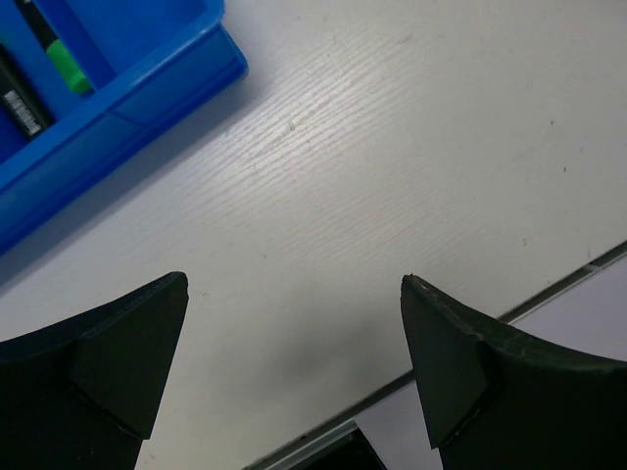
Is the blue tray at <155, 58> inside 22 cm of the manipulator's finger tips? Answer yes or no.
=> yes
